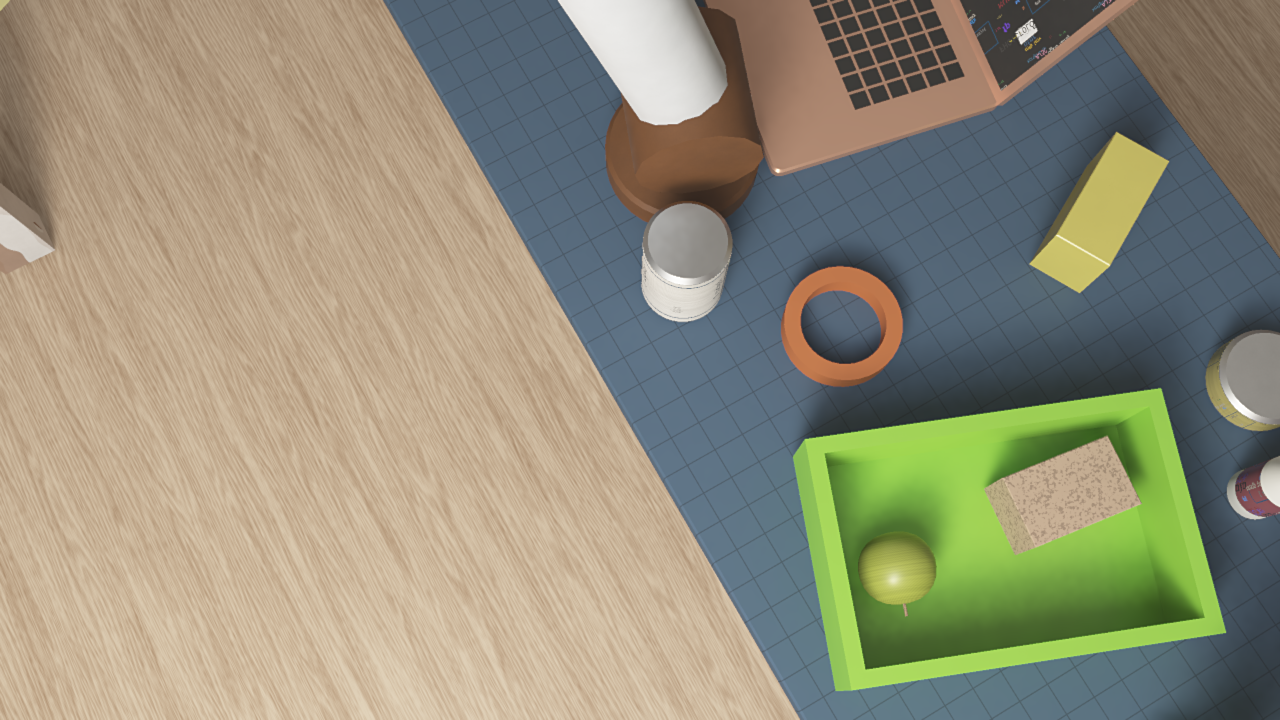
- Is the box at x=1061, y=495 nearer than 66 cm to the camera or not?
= No
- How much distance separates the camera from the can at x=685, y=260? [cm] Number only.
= 101.2
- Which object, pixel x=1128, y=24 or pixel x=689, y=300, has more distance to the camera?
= pixel x=1128, y=24
